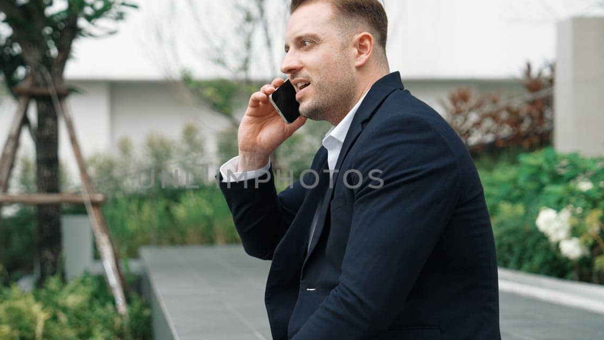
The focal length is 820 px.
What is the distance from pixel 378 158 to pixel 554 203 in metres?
5.10

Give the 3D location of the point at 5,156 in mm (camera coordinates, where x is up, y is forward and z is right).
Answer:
(125, 7289, -2668)

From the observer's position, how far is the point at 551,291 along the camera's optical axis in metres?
5.92

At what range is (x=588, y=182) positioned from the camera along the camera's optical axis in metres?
6.62

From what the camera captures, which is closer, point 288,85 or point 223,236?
point 288,85

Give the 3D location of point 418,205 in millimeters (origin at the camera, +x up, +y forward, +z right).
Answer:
(-73, 1693, 237)

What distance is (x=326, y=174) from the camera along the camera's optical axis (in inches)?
82.7

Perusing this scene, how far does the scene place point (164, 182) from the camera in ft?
41.0

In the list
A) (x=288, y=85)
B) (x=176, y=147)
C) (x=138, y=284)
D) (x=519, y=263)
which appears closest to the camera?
(x=288, y=85)

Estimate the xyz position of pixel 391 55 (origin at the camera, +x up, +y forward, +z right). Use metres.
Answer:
(2.24, 16.30, 1.76)

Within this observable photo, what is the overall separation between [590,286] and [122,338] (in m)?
3.51

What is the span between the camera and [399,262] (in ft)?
5.50

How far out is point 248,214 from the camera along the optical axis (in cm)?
235

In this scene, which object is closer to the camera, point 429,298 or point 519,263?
point 429,298

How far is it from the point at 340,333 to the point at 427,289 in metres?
0.23

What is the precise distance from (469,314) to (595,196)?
4.85 metres

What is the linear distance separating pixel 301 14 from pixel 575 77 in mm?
8465

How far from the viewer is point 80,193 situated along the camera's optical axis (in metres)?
7.61

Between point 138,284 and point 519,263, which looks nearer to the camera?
point 519,263

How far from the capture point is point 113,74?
51.6 ft

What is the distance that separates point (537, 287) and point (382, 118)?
183 inches

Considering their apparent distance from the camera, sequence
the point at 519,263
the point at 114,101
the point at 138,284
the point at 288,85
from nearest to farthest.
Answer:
1. the point at 288,85
2. the point at 519,263
3. the point at 138,284
4. the point at 114,101

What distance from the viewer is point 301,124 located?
7.49 feet
